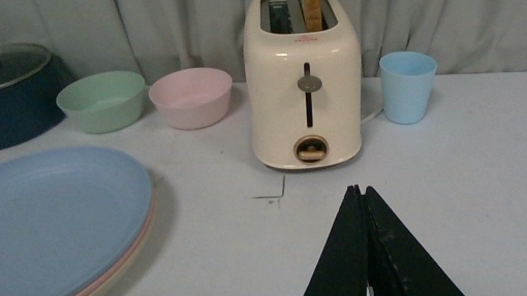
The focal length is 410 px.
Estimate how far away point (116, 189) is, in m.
0.463
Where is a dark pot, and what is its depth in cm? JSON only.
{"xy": [10, 98], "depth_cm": 53.3}
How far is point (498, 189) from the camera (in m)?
0.469
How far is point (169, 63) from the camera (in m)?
0.647
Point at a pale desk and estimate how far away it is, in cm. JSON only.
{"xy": [517, 160], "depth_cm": 51.2}
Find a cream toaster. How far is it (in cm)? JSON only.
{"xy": [302, 92], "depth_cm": 42.9}
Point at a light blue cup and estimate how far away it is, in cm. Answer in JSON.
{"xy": [408, 85], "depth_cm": 54.0}
